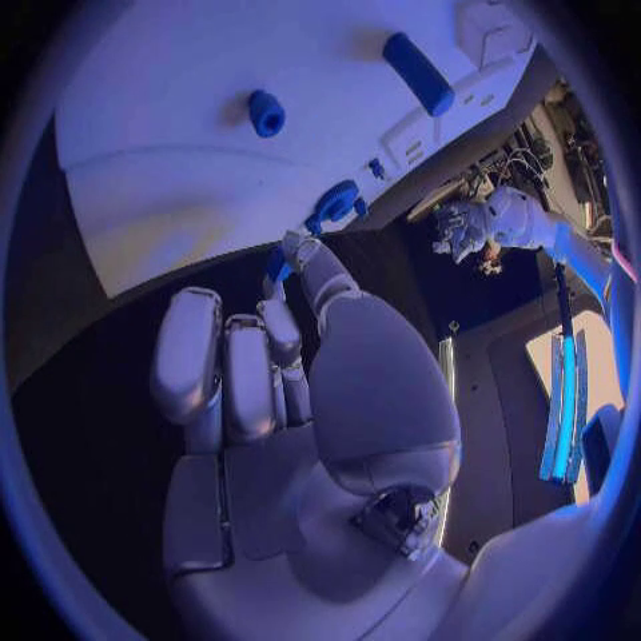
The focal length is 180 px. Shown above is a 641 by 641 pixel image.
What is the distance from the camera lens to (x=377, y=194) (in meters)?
0.29

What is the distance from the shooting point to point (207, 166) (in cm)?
7.7

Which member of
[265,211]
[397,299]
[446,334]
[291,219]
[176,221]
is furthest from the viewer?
[446,334]

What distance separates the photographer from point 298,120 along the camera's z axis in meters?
0.08

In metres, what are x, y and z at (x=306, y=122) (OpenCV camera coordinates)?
(-0.006, -0.098, 0.085)

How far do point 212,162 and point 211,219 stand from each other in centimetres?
4.9

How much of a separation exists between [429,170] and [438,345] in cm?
270.1

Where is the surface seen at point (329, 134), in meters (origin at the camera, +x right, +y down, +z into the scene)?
(0.010, -0.108, 0.104)

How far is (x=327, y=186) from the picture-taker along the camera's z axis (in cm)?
17.9

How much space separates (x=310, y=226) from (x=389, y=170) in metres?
0.14

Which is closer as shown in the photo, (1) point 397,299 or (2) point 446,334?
(1) point 397,299

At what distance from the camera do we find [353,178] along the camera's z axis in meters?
0.19

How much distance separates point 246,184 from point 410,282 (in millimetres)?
2277

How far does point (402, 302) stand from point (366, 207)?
5.101 ft

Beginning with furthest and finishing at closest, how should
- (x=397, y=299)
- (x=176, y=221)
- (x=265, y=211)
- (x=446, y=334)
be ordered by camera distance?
(x=446, y=334) > (x=397, y=299) > (x=265, y=211) > (x=176, y=221)

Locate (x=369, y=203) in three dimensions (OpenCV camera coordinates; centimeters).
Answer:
(10.3, -18.0, 31.0)

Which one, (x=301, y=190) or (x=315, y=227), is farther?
(x=315, y=227)

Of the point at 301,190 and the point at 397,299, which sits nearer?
the point at 301,190

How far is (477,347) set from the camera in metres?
1.83

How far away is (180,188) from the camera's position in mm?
76

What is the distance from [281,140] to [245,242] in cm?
11.3

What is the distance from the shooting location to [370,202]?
31.0cm

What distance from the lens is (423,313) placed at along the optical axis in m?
2.13
